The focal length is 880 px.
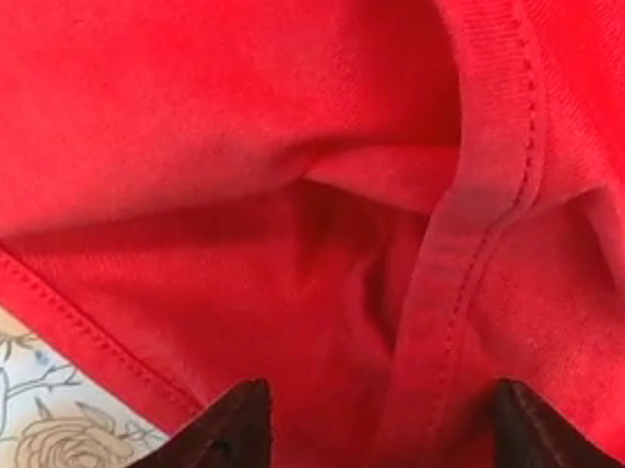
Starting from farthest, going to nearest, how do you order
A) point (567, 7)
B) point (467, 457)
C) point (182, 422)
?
point (182, 422) > point (467, 457) > point (567, 7)

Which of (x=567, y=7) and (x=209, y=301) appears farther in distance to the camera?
(x=209, y=301)

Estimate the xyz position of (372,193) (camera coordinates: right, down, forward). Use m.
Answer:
(0.010, -0.007, 0.147)

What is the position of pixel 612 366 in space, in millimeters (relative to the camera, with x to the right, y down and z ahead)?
(55, 24, 158)

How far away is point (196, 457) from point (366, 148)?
5.9 cm

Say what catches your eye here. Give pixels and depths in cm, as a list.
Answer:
- cloth (478,146): 12.8 cm

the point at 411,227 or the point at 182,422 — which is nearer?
the point at 411,227

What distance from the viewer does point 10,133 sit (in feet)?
0.506

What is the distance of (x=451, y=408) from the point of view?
0.154 m

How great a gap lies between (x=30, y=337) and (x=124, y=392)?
0.087 ft

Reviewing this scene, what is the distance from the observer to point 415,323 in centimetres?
15.0

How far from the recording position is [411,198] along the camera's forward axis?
146 mm

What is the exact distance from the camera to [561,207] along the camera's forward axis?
14.5cm

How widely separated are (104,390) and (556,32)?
114mm

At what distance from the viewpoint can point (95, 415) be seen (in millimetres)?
198

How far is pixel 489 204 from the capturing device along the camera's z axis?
13.4cm

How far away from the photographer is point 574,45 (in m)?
0.129
